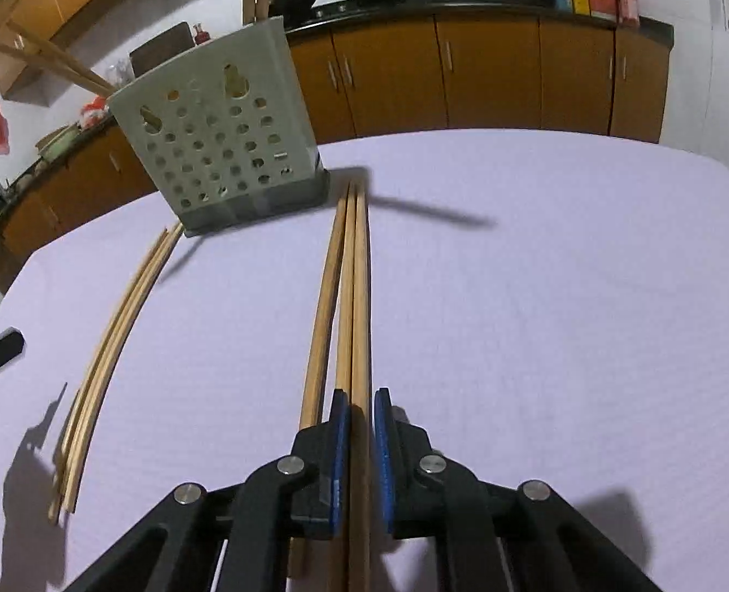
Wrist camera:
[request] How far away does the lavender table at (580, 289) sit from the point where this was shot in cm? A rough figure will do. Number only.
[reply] 16
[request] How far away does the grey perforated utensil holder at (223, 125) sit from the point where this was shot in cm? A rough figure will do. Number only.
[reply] 20
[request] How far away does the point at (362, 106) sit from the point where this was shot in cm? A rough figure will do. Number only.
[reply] 119
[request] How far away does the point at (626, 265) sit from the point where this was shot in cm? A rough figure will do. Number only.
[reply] 16
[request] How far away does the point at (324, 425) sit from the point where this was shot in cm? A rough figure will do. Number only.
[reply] 10
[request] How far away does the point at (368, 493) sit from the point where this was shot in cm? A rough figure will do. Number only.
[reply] 11
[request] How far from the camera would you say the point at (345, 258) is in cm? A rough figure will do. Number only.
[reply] 20
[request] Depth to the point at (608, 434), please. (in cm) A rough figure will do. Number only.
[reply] 10
